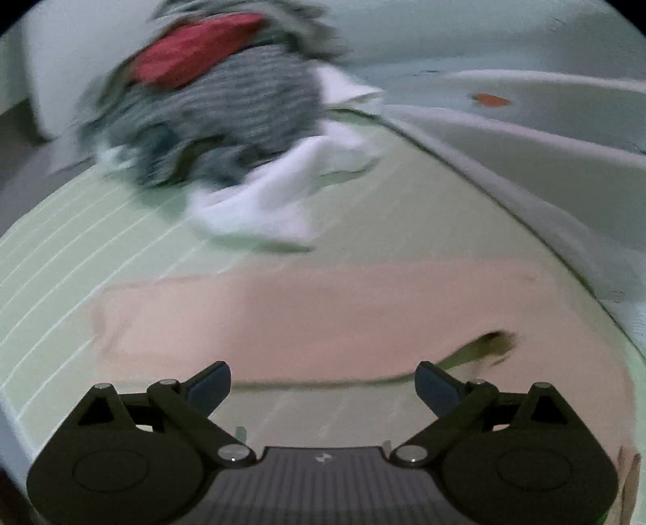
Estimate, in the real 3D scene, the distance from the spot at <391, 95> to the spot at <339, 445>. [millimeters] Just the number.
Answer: 559
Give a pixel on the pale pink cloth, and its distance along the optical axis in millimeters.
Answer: <323, 315>, 258 mm
